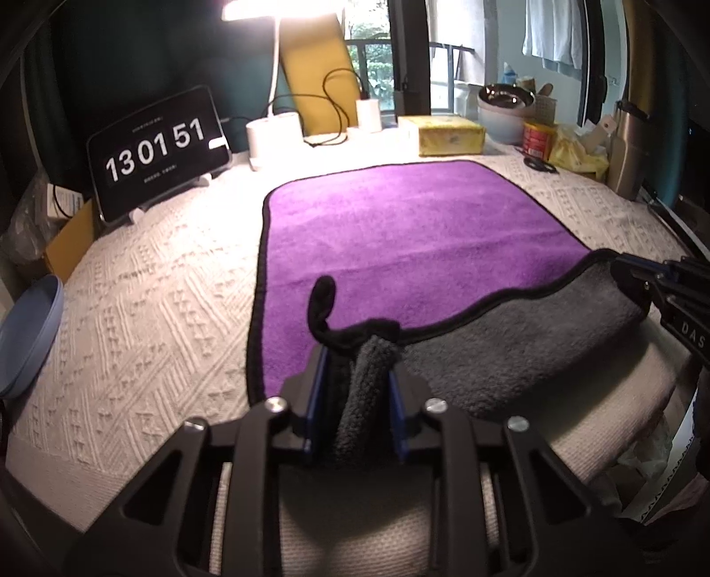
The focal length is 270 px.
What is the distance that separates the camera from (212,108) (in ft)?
1.160

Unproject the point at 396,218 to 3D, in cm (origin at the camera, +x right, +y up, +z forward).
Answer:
(4.0, 6.1, 23.6)

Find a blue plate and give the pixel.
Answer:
(27, 329)

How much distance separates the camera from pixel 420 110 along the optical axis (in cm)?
40.9

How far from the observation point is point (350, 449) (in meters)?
0.093

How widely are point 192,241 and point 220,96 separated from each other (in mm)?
321

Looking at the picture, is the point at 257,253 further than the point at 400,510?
Yes

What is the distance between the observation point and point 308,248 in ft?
0.708

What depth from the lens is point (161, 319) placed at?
0.176 meters

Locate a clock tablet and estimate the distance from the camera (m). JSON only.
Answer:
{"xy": [158, 151], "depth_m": 0.324}

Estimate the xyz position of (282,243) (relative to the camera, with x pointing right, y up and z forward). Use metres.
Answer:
(-0.059, 0.037, 0.224)

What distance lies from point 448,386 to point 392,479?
1.96 inches

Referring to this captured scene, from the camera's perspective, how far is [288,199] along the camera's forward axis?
287 millimetres

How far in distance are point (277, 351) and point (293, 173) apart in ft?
0.939

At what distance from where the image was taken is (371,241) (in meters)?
0.215

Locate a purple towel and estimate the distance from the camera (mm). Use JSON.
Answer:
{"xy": [400, 231], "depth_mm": 222}

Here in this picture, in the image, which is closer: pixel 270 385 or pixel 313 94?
pixel 270 385

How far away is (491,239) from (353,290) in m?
0.125

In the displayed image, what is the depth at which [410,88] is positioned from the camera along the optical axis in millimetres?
508

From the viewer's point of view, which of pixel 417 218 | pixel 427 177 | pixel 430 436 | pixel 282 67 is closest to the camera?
pixel 430 436
